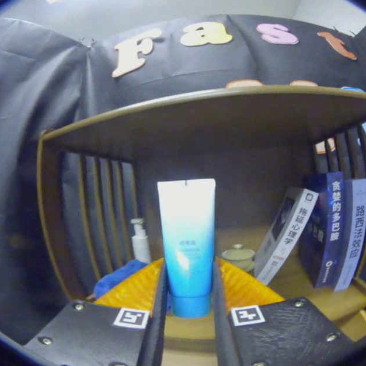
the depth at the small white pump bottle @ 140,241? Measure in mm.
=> approx. 458mm
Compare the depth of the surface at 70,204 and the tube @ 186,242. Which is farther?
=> the surface at 70,204
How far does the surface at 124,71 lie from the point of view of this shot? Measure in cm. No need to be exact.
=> approx. 71cm
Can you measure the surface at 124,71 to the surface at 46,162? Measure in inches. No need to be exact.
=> approx. 28in
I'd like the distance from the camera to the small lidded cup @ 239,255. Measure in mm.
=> approx. 407mm
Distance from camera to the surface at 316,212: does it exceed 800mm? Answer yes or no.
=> no
